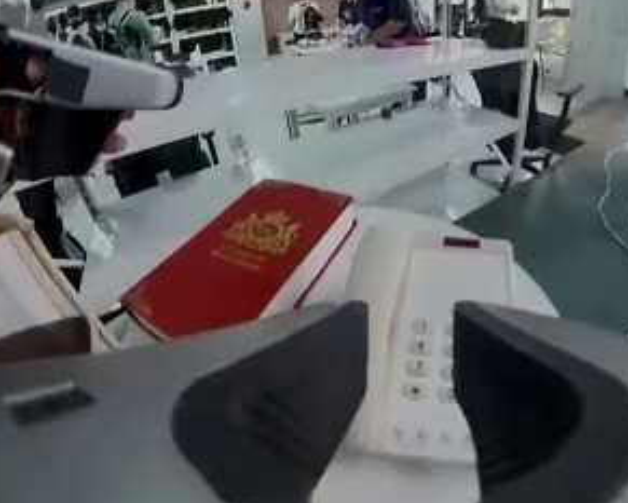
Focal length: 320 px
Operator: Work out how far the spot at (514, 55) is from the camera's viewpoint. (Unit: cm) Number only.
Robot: 103.1
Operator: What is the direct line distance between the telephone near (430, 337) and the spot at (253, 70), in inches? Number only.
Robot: 50.0
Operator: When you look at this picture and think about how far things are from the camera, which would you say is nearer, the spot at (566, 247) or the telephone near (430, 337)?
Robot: telephone near (430, 337)
